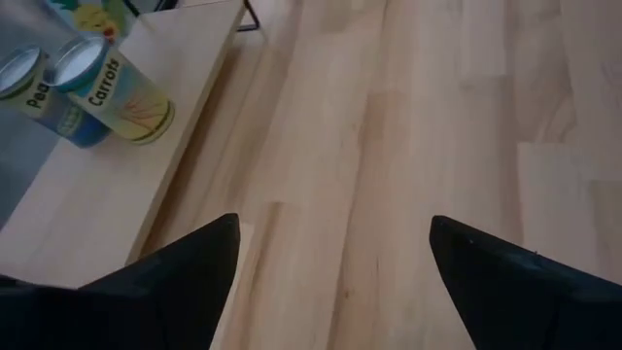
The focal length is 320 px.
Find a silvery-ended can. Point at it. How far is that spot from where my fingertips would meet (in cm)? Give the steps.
Where the fingertips would meet: at (342, 233), depth ≈ 11.0 cm
Silvery-ended can: at (93, 74), depth ≈ 27.4 cm
Forward = object depth − fingertip depth = 27.4 − 11.0 = 16.4 cm
Right of the fingertips ≈ -20.3 cm
Down from the fingertips ≈ -11.1 cm
Distance = √(forward² + right² + down²) = √(16.4² + (-20.3)² + (-11.1)²) = 28.4 cm
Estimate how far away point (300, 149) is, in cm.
34.3
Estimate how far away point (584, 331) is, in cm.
5.4
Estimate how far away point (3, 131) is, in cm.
217.4
